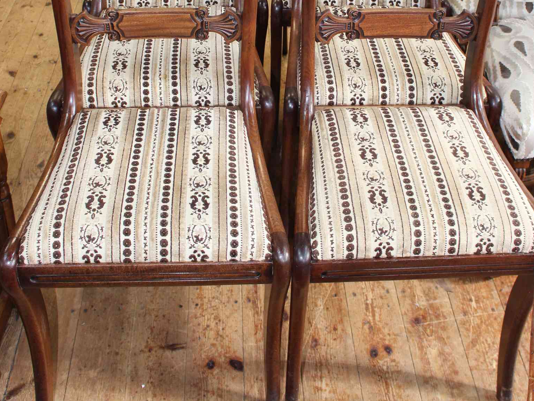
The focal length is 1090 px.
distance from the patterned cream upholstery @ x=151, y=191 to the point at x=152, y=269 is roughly 13 centimetres
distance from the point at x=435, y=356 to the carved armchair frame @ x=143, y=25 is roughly 83 centimetres
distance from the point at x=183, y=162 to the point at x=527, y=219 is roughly 59 centimetres
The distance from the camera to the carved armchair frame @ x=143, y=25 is 194 centimetres.
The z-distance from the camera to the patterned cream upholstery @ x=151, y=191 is 181 centimetres.
